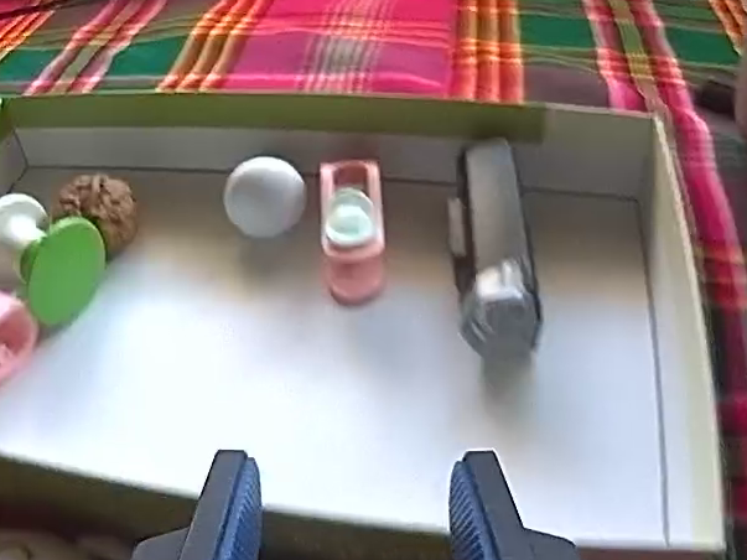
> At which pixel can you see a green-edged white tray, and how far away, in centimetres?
677,320, 18.7 cm
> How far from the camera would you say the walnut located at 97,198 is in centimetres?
23.6 cm
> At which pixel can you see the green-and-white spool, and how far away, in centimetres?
45,258, 21.1 cm
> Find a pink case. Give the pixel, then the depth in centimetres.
351,227, 21.8 cm
